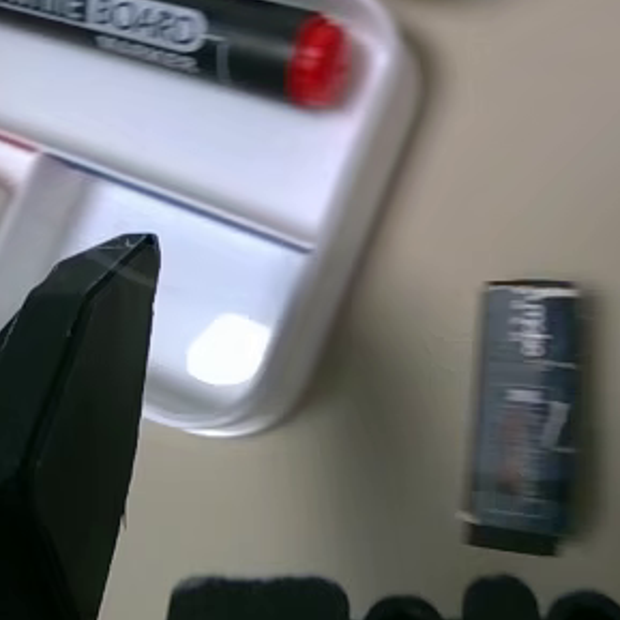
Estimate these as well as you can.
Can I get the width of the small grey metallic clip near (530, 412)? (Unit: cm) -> around 1.8 cm
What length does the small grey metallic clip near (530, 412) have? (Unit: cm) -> around 4.5 cm
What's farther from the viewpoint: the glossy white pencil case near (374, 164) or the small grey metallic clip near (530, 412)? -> the glossy white pencil case
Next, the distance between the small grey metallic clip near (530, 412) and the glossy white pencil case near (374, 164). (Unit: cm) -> around 5.3 cm
